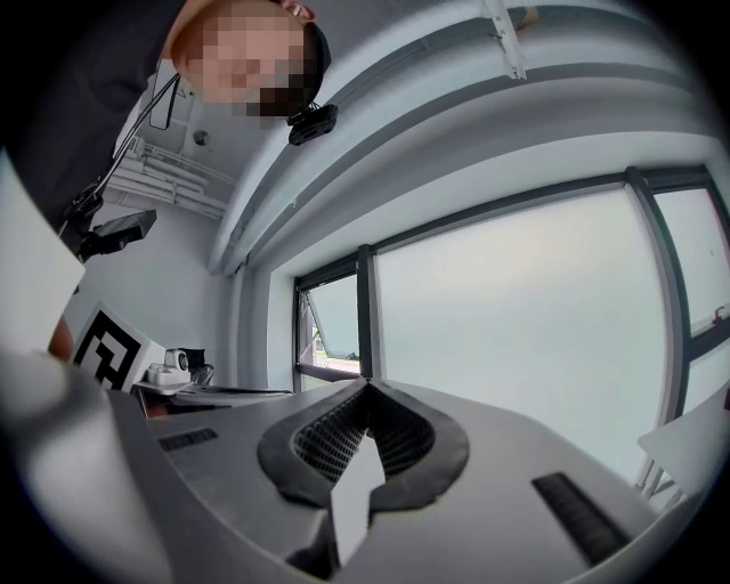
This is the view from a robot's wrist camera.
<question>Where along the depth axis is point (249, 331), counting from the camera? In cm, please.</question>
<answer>about 172.2 centimeters</answer>
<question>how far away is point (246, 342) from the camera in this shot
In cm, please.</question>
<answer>about 173.1 centimeters</answer>
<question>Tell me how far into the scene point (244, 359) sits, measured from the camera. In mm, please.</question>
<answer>about 1679 millimeters</answer>
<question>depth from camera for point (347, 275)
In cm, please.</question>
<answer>about 120.1 centimeters</answer>
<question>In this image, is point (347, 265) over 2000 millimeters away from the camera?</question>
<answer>no</answer>
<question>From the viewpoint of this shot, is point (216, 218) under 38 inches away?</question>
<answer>no</answer>
